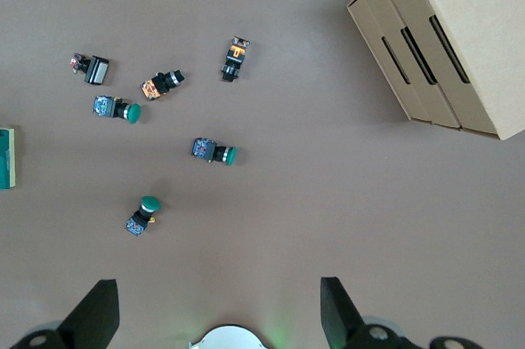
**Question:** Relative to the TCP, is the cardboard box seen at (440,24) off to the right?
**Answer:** yep

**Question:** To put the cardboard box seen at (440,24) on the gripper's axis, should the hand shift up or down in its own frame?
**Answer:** up

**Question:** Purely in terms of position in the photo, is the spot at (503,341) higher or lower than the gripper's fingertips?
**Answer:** lower

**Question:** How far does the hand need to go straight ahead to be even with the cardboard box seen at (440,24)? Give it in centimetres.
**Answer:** 23.5

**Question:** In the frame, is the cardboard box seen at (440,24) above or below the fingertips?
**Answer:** above

